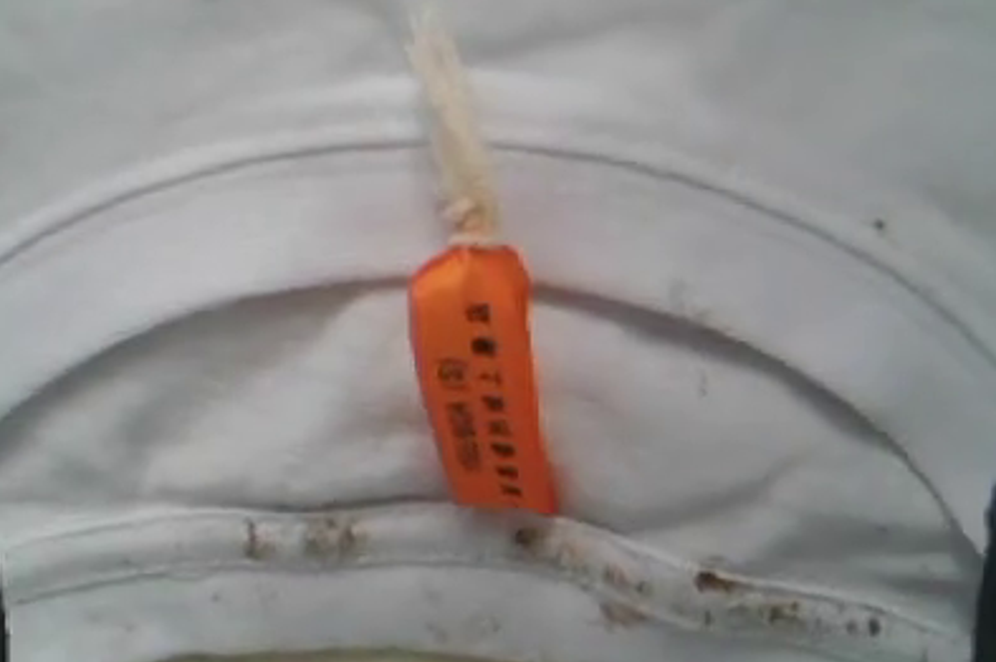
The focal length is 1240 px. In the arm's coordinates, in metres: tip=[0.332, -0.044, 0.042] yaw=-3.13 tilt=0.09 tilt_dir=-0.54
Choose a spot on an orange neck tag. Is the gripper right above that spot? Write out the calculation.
Orange neck tag: pixel (468, 291)
Spot straight below the gripper: (511, 415)
Gap right in the picture ≈ -0.005 m
Gap up in the picture ≈ 0.019 m
Picture right, in the arm's axes = (cos(yaw), sin(yaw)) = (cos(-3.13), sin(-3.13)) = (-1.000, -0.012)
Picture up, in the arm's axes = (-sin(yaw), cos(yaw)) = (0.012, -1.000)
Move = gap right × picture right + gap up × picture up = -0.005 × (-1.000, -0.012) + 0.019 × (0.012, -1.000) = (0.005, -0.019) m
New position = tip + move = (0.332, -0.044) + (0.005, -0.019) = (0.337, -0.063) m
Length of the move = √(0.005² + (-0.019)²) = 0.01965 m
Lined up (within 0.02 m)? 0.01965 < 0.02, so yes
